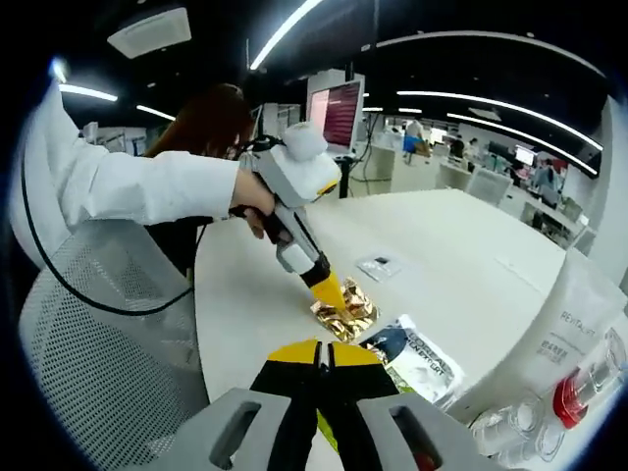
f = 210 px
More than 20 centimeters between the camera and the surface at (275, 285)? Yes
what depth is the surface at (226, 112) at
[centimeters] 42.1 centimeters
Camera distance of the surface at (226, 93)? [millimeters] 401 millimeters
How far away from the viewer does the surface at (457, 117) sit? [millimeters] 3731 millimeters
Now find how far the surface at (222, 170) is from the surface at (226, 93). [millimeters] 431 millimeters
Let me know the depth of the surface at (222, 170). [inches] 7.2 inches
